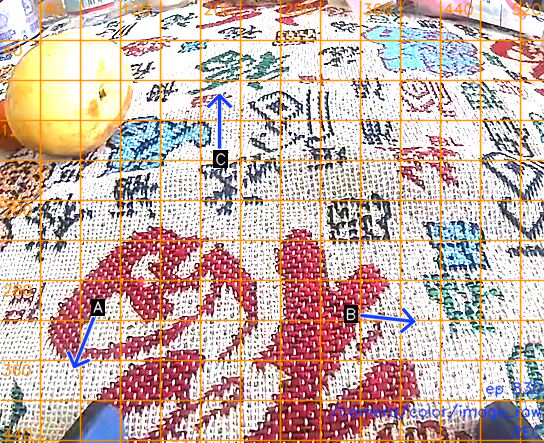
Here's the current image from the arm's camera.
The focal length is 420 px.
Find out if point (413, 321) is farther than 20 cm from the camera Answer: No.
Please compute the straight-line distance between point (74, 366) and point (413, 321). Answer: ~11.0 cm.
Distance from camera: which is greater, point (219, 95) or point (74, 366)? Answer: Point (219, 95).
